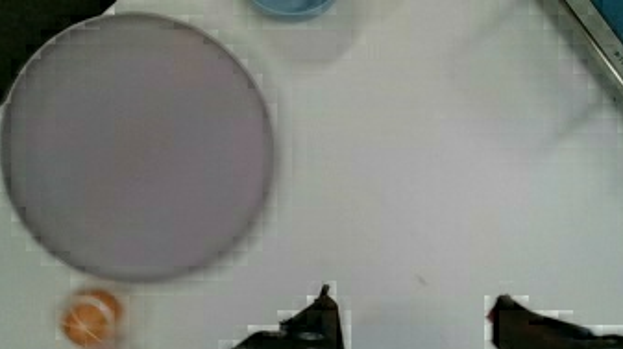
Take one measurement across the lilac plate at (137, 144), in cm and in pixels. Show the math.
True size ≈ 25.4 cm
Edges: (0, 147), (272, 147)
Size in the image = 272 − 0 = 272 px
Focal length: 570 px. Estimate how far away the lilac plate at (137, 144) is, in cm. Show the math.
Depth = focal length × true size / size in the image = 570 × 25.4 / 272 = 53.2 cm
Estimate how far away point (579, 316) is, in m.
0.55
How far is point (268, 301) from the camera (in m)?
0.55
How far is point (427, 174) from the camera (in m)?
0.55
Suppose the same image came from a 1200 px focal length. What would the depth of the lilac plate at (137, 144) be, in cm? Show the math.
Depth = focal length × true size / size in the image = 1200 × 25.4 / 272 = 112.1 cm
